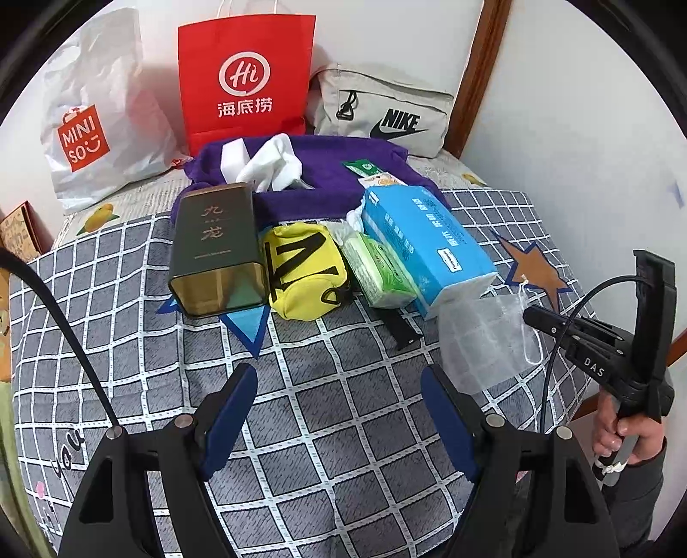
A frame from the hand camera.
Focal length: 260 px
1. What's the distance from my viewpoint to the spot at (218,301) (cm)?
Approximately 21.2 cm.
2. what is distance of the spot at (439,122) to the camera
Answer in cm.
That's 47.1 cm.
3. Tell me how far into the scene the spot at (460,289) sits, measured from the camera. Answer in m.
It's about 0.227 m away.
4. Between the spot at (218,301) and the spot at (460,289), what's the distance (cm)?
roughly 21.8 cm
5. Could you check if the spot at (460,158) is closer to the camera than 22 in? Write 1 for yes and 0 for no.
0
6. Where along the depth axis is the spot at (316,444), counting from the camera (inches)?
6.9 in from the camera.
